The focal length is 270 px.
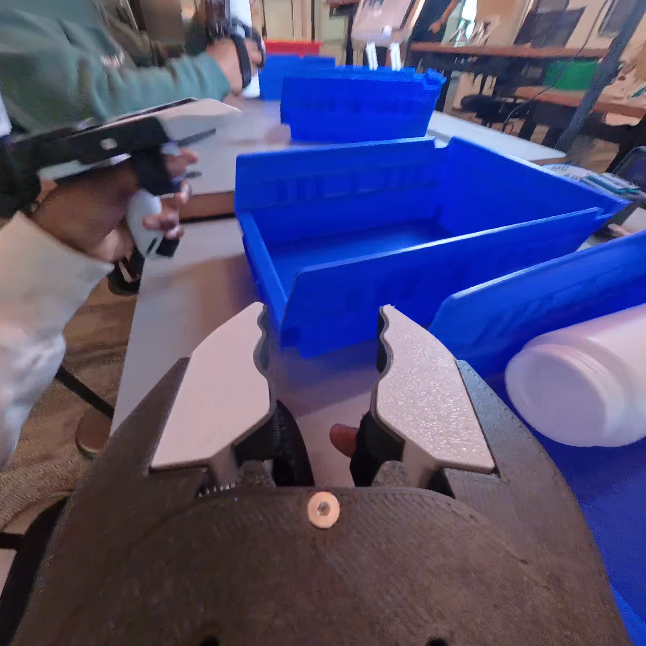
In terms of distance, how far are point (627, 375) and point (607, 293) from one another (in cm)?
11.3

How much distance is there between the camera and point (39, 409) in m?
0.924

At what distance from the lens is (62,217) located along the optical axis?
0.649 feet

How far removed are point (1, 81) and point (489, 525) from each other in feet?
2.447

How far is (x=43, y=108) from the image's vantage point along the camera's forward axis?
43.3cm

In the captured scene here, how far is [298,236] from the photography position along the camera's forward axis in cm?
35.4

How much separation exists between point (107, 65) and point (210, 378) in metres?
0.631

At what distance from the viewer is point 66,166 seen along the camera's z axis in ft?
0.589

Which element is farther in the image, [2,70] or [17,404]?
[2,70]

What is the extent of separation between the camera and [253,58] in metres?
0.572

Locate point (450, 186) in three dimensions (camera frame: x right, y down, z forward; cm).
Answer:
(16.9, -18.1, 36.0)

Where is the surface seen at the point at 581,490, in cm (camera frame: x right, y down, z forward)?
(16.0, 10.3, 16.7)

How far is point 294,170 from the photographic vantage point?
303 mm

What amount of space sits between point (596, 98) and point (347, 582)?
0.901 m

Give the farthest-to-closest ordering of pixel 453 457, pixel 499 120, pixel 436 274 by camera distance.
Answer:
pixel 499 120, pixel 436 274, pixel 453 457

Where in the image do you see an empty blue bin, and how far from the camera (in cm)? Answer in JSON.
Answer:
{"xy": [402, 279], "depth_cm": 18.6}

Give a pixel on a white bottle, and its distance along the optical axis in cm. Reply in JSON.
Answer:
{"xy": [601, 377], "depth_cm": 13.5}

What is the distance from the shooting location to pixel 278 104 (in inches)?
33.17

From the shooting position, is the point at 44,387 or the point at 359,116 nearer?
the point at 44,387
